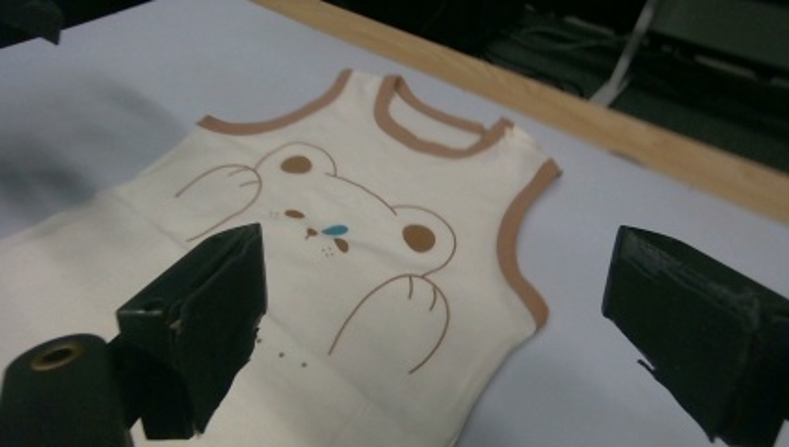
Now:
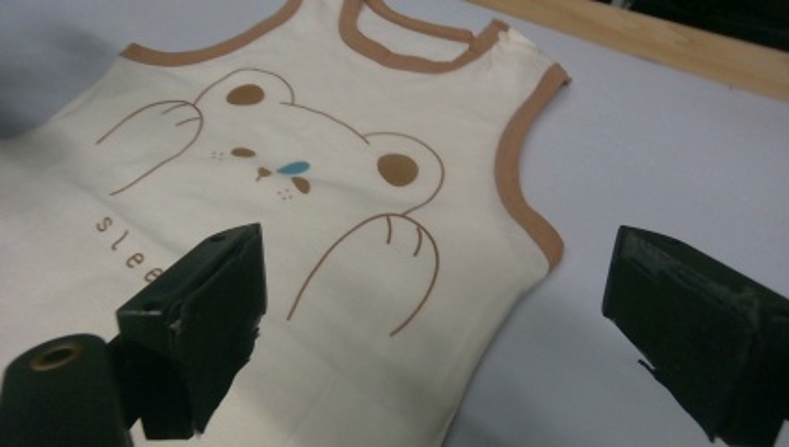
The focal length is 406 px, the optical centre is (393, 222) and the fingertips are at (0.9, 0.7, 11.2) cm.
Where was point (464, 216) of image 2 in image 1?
[471, 281]
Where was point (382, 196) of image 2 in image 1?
[405, 259]
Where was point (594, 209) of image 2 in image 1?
[576, 282]
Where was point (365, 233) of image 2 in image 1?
[391, 289]
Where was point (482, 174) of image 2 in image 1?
[487, 247]
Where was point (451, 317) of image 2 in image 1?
[457, 362]
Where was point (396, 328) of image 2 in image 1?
[414, 367]
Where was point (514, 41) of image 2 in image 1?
[517, 137]
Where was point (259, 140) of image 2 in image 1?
[307, 204]
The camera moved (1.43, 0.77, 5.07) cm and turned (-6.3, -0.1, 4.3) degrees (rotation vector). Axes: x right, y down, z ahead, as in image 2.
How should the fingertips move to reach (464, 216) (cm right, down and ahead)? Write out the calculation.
In image 1: (471, 281)
Lens distortion: small
Corrected for the turn = (471, 281) rotated by (6.3, 0.1, -4.3) degrees = (474, 230)
Parallax in y = 230 − 216 = 14 px
Pixels from centre = 230 − 222 = 8 px
Depth = (focal length × move down − pixels from centre × move ahead) ÷ parallax = (406 × 0.77 − 8 × 5.07) ÷ 14 = (312.62 − 40.56) ÷ 14 = 272.06 ÷ 14 = 19.4 cm
Right of the camera = (x − centre x) × depth ÷ focal length = (464 − 393) × 19.4 ÷ 406 = 3.4 cm
Down from the camera = (y − centre y) × depth ÷ focal length = (216 − 222) × 19.4 ÷ 406 = -0.3 cm
From the fingertips = (right, down, depth) − fingertips = (3.4, -0.3, 19.4) − (0.9, 0.7, 11.2) = (2.5, -1.0, 8.2) cm
Would the fingertips close on that exact spot? no
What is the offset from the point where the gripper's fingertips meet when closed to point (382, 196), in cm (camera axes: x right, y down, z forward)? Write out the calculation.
In image 1: (405, 259)
Lens distortion: small
Corrected for the turn = (405, 259) rotated by (6.3, 0.1, -4.3) degrees = (407, 213)
Parallax in x = 407 − 382 = 25 px
Pixels from centre = 407 − 393 = 14 px
Depth = (focal length × move right − pixels from centre × move ahead) ÷ parallax = (406 × 1.43 − 14 × 5.07) ÷ 25 = (580.58 − 70.98) ÷ 25 = 509.6 ÷ 25 = 20.4 cm
Right of the camera = (x − centre x) × depth ÷ focal length = (382 − 393) × 20.4 ÷ 406 = -0.6 cm
Down from the camera = (y − centre y) × depth ÷ focal length = (196 − 222) × 20.4 ÷ 406 = -1.3 cm
From the fingertips = (right, down, depth) − fingertips = (-0.6, -1.3, 20.4) − (0.9, 0.7, 11.2) = (-1.5, -2.0, 9.2) cm
Would the fingertips close on that exact spot? no
